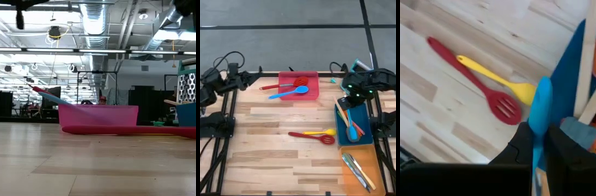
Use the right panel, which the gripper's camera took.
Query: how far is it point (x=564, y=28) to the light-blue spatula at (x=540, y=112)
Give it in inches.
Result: 10.5
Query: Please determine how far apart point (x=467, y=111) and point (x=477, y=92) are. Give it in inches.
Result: 2.1
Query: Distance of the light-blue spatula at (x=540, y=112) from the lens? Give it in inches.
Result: 3.4
